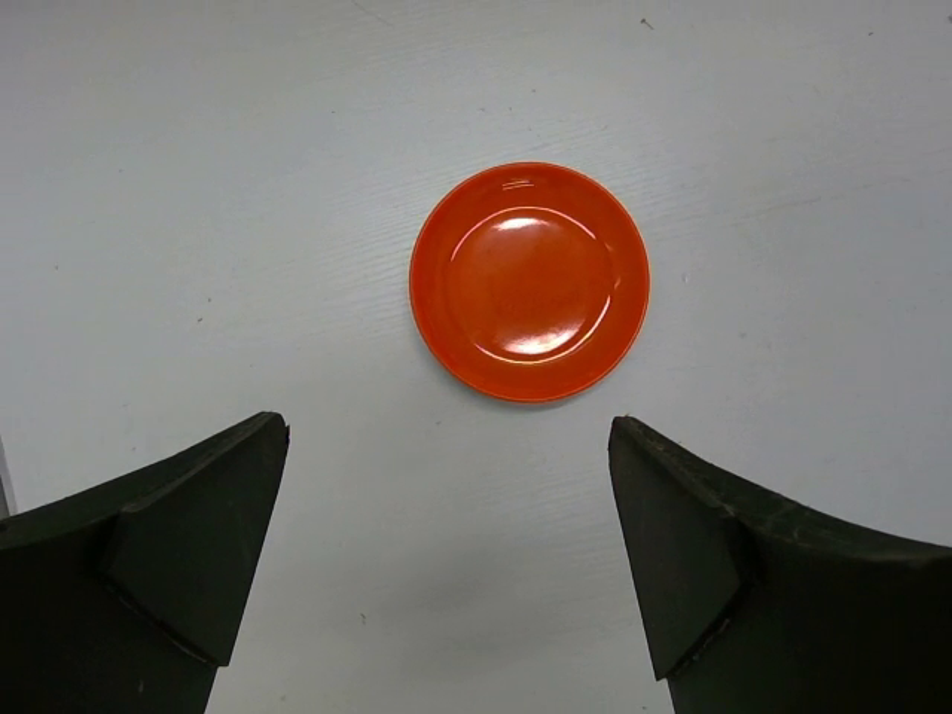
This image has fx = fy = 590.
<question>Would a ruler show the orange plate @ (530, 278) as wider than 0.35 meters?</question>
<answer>no</answer>
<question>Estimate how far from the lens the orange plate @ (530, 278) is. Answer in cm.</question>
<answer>38.0 centimeters</answer>
